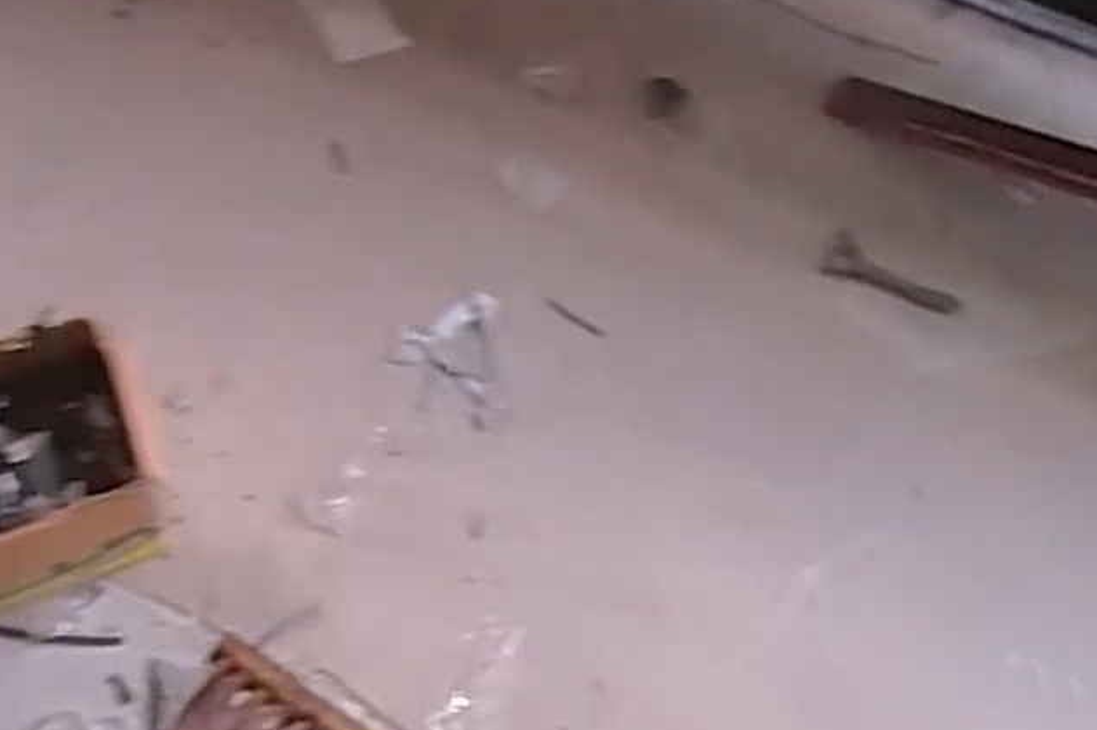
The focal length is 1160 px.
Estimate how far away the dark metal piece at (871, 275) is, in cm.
178.3
